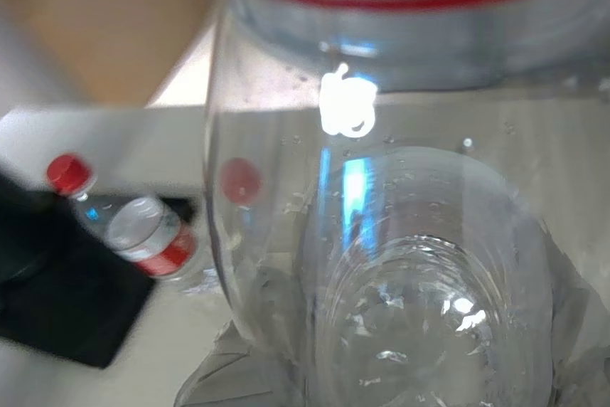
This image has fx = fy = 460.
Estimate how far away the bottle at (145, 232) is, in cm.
45.6
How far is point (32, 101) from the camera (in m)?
1.875
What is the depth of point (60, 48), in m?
2.039
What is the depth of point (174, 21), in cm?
259.0
